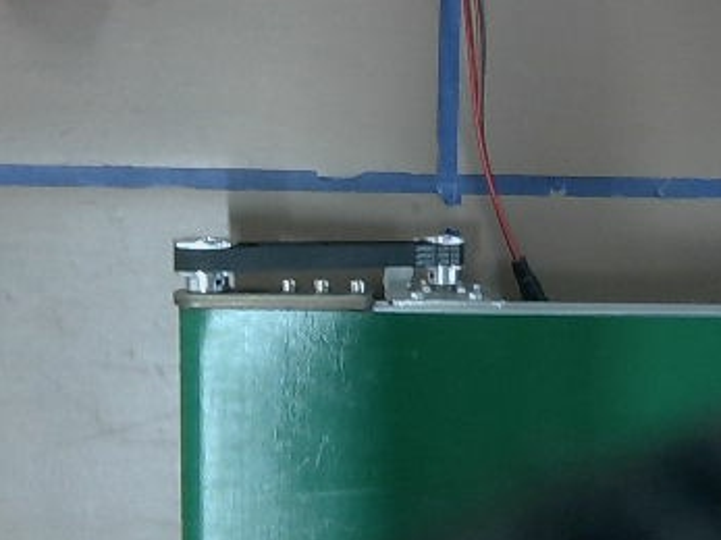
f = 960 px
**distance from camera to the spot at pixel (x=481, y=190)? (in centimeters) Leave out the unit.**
46.2

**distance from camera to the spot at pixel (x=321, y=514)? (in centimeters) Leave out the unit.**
40.8

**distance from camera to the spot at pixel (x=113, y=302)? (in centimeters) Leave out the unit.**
47.5

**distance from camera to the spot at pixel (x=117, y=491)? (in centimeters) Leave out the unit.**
48.7

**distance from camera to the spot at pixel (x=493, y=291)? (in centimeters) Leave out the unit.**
46.8

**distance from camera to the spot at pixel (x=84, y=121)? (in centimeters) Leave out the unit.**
46.4

